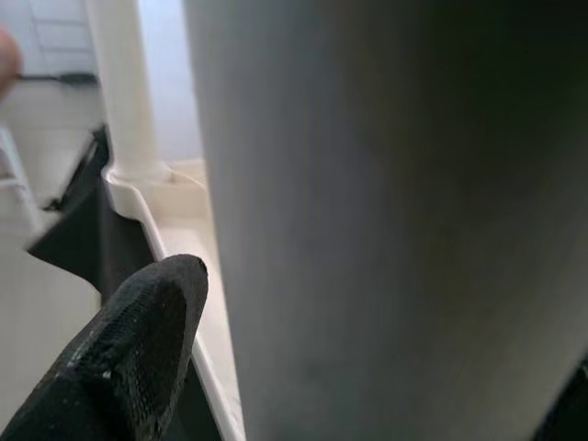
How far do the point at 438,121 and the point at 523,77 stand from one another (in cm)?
1.4

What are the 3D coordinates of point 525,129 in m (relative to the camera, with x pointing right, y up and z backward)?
(0.040, 0.015, -0.063)

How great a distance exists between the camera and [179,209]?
37.8cm

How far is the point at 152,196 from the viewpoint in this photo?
1.197ft

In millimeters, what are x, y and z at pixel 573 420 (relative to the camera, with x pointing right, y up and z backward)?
(42, -31, -56)

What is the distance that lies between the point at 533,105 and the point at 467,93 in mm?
10

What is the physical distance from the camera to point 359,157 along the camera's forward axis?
2.99 inches

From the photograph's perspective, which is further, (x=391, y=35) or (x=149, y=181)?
(x=149, y=181)

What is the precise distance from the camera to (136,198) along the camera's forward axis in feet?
1.164

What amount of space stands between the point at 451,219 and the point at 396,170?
1.4cm

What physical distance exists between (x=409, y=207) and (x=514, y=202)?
0.019 m

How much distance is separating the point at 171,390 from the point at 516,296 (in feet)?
0.237

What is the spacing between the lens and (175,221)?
380 millimetres

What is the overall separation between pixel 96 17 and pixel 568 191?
1.136 feet

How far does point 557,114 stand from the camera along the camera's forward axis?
0.060 metres

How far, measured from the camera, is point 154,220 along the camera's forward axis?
366 millimetres

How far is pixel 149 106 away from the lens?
0.348 meters

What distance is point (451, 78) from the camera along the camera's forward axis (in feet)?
0.207

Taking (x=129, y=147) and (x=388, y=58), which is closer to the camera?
(x=388, y=58)

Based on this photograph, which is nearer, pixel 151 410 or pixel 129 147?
pixel 151 410

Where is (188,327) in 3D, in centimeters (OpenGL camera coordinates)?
(-2.1, -2.2, -7.4)
